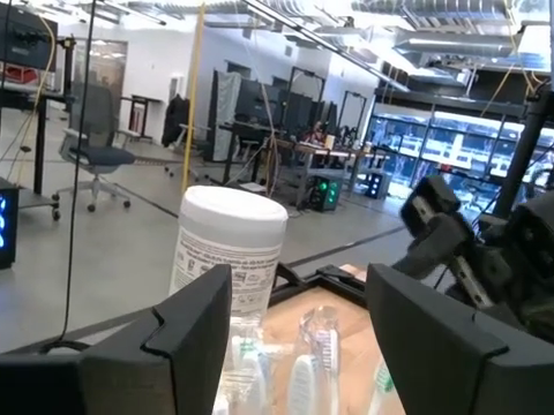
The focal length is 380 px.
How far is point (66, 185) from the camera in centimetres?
344.3

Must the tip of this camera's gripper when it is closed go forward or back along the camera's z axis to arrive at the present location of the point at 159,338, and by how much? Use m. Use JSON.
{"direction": "back", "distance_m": 0.047}

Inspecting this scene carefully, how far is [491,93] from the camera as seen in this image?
5.212 meters

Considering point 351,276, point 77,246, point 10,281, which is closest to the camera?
point 351,276

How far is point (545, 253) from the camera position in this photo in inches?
9.40

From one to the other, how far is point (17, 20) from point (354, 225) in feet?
12.520

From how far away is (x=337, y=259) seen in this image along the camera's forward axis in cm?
338.1

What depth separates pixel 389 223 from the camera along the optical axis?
16.833 feet

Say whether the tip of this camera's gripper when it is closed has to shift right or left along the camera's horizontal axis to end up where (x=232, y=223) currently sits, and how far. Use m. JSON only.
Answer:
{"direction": "left", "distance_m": 0.045}

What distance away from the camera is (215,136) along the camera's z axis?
219.36 inches

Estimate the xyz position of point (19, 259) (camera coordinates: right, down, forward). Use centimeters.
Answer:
(-159.4, 32.4, 222.6)

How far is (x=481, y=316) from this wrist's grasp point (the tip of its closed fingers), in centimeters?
5.0

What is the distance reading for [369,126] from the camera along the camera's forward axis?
5822 mm

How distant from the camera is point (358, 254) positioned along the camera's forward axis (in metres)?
3.654

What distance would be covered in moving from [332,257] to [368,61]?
3580mm

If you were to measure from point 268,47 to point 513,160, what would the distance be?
518.8cm

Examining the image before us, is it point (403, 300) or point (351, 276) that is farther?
point (351, 276)

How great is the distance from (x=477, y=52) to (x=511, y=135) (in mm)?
1166

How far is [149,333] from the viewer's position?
0.064 m

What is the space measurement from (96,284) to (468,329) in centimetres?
241.4

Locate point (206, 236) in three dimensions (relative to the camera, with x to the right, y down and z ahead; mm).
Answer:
(-64, 26, 332)

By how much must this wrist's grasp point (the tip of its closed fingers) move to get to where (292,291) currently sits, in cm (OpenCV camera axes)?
(2.1, 12.9, 55.8)

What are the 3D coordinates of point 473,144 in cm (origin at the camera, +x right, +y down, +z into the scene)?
(268.2, -85.9, 518.8)

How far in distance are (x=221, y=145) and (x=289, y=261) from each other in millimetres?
2999

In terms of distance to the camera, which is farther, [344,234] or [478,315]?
[344,234]

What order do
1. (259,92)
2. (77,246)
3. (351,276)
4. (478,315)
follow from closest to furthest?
(478,315) < (351,276) < (77,246) < (259,92)
